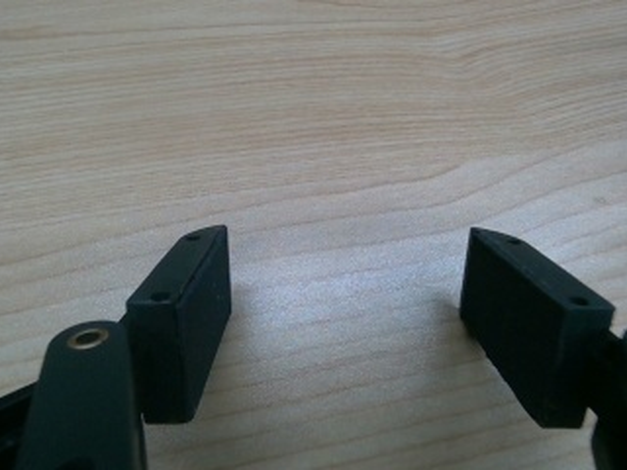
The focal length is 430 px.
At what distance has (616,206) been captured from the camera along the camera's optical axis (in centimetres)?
12.8

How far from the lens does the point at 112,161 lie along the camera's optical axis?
132mm

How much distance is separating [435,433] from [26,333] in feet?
0.337

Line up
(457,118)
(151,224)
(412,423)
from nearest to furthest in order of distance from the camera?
(412,423) < (151,224) < (457,118)

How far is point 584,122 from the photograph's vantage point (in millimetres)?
145

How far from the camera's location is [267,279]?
0.114 m

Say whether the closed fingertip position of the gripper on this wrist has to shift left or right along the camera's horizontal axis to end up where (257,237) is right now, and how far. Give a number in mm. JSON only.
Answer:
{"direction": "left", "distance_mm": 23}

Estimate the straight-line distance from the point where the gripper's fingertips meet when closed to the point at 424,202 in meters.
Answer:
0.034

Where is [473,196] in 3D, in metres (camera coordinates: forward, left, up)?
(0.129, -0.048, 0.011)

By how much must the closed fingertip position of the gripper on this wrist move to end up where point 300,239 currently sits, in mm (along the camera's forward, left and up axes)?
(7, 11, 6)

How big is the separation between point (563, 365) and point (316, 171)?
0.085 metres

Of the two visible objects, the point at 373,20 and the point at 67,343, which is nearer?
the point at 67,343

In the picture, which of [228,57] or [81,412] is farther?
[228,57]

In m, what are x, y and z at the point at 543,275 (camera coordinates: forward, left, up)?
(0.074, -0.040, -0.007)

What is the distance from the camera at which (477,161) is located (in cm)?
13.5

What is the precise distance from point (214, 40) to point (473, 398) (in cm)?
14.9

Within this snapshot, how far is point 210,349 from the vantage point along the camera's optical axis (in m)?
0.080

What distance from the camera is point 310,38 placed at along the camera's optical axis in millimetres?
163

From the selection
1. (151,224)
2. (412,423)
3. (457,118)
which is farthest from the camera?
(457,118)

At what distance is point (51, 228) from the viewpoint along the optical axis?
0.120 meters

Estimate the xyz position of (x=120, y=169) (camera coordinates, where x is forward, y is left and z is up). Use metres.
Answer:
(0.131, 0.060, 0.020)

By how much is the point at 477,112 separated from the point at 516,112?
0.014m

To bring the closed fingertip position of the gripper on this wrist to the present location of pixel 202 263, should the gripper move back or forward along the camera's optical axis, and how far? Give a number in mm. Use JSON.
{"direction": "back", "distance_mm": 35}

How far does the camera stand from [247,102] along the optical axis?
0.146 m

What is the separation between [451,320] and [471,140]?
0.063 metres

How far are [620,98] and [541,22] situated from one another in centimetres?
4.6

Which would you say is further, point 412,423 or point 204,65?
point 204,65
